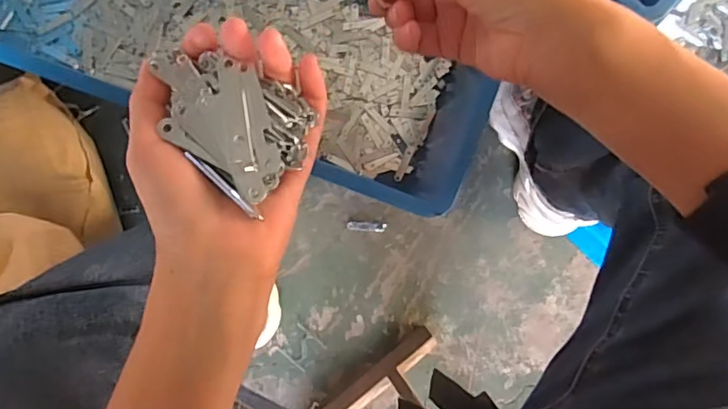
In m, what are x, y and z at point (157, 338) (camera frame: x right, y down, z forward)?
(-0.090, 0.059, 0.237)

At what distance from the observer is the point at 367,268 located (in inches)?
29.57

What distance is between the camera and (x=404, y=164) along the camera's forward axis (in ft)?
2.409

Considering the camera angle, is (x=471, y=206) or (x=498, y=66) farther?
(x=471, y=206)

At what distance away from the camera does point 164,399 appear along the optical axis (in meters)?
0.233

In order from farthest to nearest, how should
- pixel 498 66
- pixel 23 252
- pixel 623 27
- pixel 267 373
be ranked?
pixel 267 373
pixel 23 252
pixel 498 66
pixel 623 27

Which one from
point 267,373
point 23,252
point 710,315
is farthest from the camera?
point 267,373

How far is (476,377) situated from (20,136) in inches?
26.04

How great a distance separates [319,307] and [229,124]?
20.96 inches

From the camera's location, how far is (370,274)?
75.1 cm

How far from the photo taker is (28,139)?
2.137 feet

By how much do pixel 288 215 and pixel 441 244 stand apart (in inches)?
20.88

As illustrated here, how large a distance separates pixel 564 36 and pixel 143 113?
192 mm

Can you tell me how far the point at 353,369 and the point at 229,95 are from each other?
0.584m

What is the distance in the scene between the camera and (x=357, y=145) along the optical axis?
2.384ft

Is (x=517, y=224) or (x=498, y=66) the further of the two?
(x=517, y=224)

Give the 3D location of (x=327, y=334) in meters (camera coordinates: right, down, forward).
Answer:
(-0.051, 0.181, 0.752)

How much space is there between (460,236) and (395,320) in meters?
0.147

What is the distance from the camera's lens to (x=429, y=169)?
2.380 feet

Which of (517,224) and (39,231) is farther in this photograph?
(517,224)

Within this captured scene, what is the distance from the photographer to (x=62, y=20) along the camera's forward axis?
0.687 metres

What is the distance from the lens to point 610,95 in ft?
0.813

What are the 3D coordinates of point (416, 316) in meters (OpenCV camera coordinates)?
(0.073, 0.158, 0.760)
